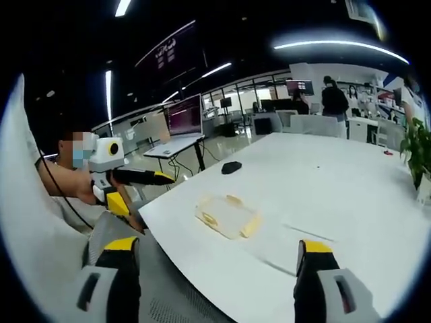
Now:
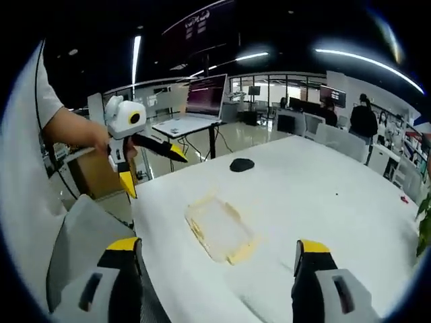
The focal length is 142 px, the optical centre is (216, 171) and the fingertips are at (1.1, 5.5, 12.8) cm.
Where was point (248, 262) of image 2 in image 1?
[259, 232]
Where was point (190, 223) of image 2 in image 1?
[201, 218]
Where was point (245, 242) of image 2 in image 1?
[252, 218]
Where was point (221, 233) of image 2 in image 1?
[229, 218]
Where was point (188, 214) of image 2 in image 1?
[197, 213]
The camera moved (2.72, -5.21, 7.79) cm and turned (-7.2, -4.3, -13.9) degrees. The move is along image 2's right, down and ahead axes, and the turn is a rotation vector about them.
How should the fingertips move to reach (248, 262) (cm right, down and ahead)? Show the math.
In image 1: (259, 232)
Lens distortion: too large to triangulate
Depth ≈ 23.4 cm
Right of the camera ≈ 6.4 cm
Down from the camera ≈ 18.1 cm
Offset = (right, down, depth) - fingertips = (6.4, 18.1, 23.4) - (1.1, 5.5, 12.8) = (5.3, 12.6, 10.6) cm
Between the fingers? no
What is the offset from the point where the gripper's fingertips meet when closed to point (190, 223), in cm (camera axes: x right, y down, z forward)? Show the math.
In image 1: (201, 218)
Lens distortion: small
Without the rotation = (201, 218) rotated by (7.2, 4.3, 13.9) degrees = (204, 195)
Disparity in y = 195 - 223 = -28 px
Pixels from centre = 195 - 171 = 24 px
Depth = (focal length × move down - pixels from centre × move ahead) / disparity = (142 × (-5.21) - 24 × 7.79) / (-28) = (-739.82 - 186.96) / (-28) = -926.78 / (-28) = 33.1 cm
Right of the camera ≈ -6.5 cm
Down from the camera ≈ 12.9 cm
Offset = (right, down, depth) - fingertips = (-6.5, 12.9, 33.1) - (1.1, 5.5, 12.8) = (-7.6, 7.4, 20.3) cm
Between the fingers? no
